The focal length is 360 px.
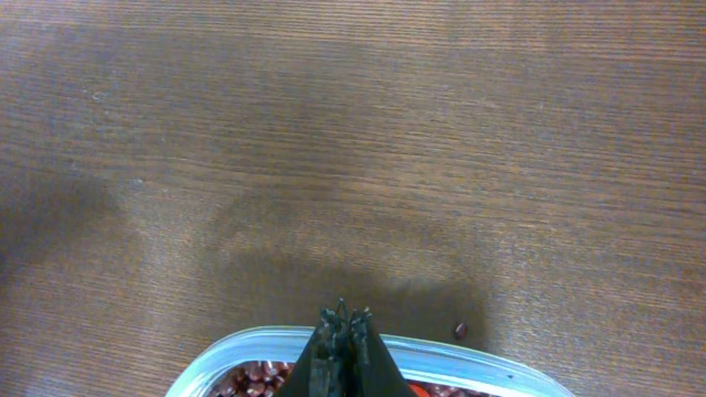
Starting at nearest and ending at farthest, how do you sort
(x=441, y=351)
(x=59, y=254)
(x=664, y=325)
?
1. (x=441, y=351)
2. (x=664, y=325)
3. (x=59, y=254)

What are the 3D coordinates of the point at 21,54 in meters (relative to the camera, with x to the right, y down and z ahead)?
(-0.233, -0.102, 0.253)

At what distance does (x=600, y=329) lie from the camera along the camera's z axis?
0.602 ft

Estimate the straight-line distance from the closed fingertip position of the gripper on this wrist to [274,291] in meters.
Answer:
0.116

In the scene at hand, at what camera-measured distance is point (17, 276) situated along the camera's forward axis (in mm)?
218

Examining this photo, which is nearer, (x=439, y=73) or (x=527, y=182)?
(x=527, y=182)

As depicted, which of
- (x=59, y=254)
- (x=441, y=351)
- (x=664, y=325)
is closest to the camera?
(x=441, y=351)

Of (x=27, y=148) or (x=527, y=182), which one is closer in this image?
(x=527, y=182)

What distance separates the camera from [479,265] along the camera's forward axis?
195mm

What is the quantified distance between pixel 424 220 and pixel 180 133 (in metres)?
0.162

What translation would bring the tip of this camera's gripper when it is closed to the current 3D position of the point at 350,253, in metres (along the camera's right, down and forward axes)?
(0.000, -0.003, 0.107)

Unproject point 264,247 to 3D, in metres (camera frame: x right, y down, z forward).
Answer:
(-0.049, 0.029, 0.207)

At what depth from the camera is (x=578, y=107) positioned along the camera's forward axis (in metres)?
0.213

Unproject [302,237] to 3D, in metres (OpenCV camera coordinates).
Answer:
(-0.027, 0.023, 0.206)

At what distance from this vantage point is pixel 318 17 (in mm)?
240

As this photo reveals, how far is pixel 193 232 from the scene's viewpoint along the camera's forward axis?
0.699ft

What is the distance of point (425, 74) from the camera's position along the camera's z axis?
22.5cm

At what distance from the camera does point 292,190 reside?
21.3 centimetres

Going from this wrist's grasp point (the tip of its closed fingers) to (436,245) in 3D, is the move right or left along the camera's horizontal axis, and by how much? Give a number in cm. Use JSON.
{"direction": "right", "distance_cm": 4.8}

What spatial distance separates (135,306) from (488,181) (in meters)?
0.217

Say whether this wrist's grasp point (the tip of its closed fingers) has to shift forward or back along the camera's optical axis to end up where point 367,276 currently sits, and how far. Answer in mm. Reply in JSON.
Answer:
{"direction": "forward", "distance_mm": 104}

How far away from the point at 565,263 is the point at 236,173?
194 millimetres

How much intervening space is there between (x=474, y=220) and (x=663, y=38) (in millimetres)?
166

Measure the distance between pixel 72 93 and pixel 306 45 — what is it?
0.537ft

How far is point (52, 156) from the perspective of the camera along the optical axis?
23.3cm

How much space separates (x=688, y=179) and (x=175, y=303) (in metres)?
0.299

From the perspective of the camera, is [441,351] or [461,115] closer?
[441,351]
